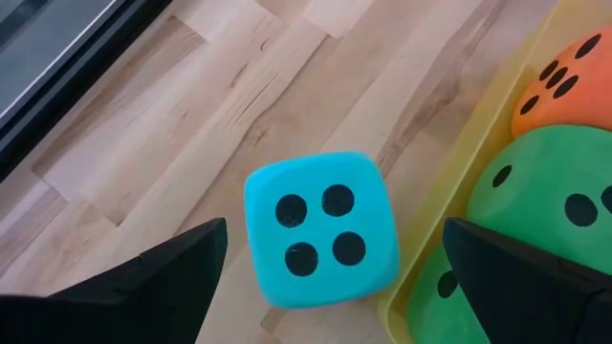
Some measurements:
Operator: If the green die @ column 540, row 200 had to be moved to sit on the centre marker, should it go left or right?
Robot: left
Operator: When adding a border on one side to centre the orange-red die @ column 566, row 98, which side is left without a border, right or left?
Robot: left
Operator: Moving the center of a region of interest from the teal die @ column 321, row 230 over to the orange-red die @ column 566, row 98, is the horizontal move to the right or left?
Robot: right
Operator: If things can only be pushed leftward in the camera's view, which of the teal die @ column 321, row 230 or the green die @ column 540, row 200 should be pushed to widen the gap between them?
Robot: the teal die
